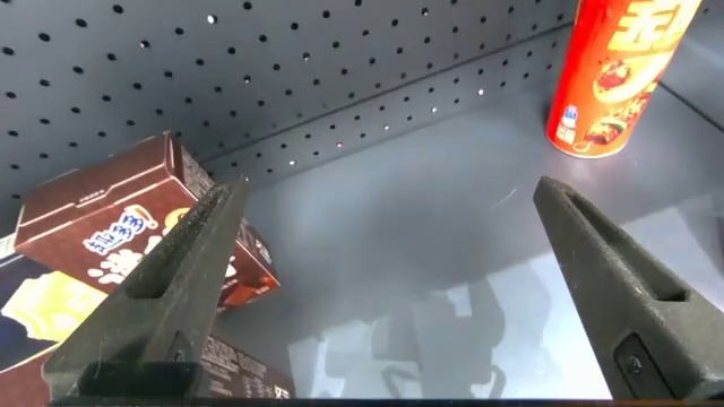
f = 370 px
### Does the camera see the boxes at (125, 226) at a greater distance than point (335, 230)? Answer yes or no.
No

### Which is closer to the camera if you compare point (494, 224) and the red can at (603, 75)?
The red can at (603, 75)

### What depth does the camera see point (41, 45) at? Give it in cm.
23.2 cm

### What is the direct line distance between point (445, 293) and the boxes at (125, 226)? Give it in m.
0.212 m

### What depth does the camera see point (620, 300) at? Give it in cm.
8.3 cm

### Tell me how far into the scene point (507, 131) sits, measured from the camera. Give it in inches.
14.1 in

